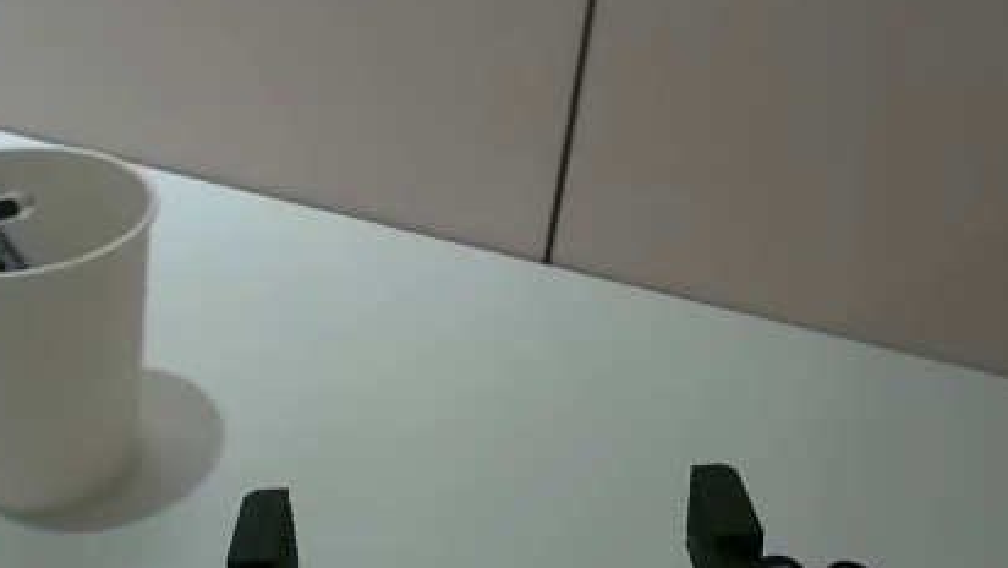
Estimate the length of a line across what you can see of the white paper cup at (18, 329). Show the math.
Physical size: about 12.9 cm
Endpoints: (5, 510), (31, 151)
Size in pixels = sqrt((31 - 5)^2 + (510 - 151)^2) = 360 px
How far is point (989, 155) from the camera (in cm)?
43.4
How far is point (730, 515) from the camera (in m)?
0.163
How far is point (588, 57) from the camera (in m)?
0.475
